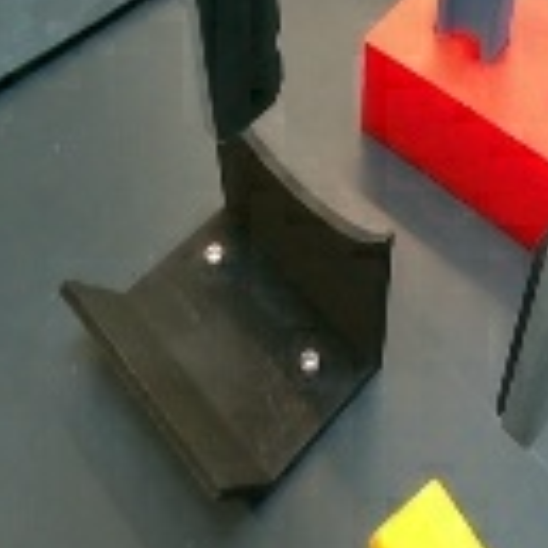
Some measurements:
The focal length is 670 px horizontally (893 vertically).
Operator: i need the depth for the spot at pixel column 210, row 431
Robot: 12.1 inches
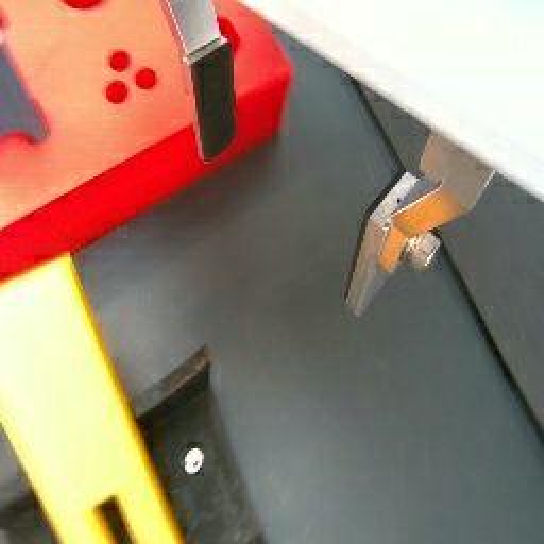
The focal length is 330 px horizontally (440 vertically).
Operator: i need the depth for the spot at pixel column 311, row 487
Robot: 8.3 inches
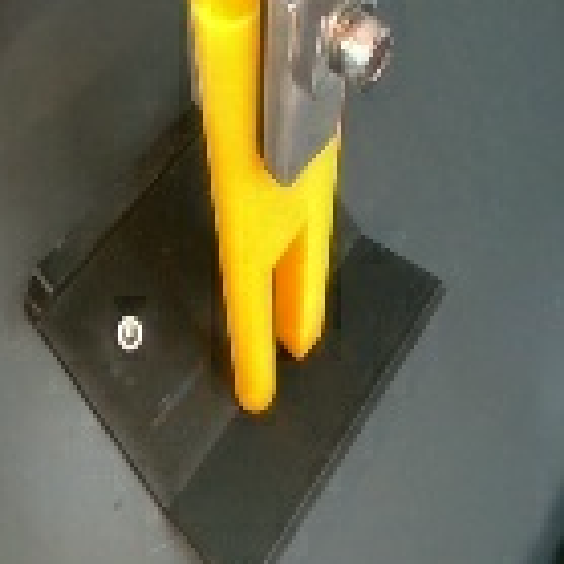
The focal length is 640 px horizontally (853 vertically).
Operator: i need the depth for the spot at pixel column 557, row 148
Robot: 13.5 inches
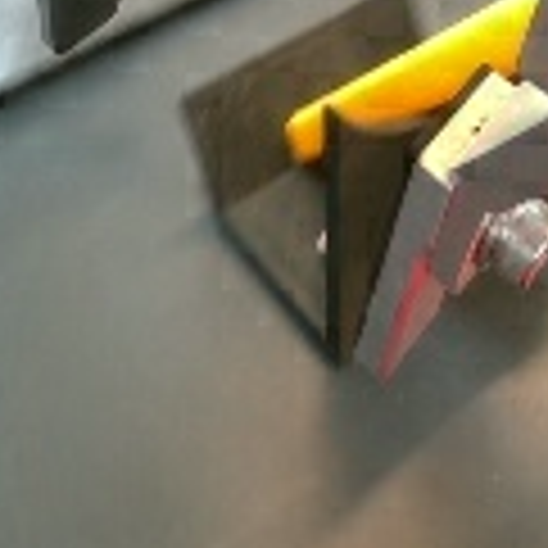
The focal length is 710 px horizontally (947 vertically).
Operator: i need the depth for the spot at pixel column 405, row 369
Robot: 9.8 inches
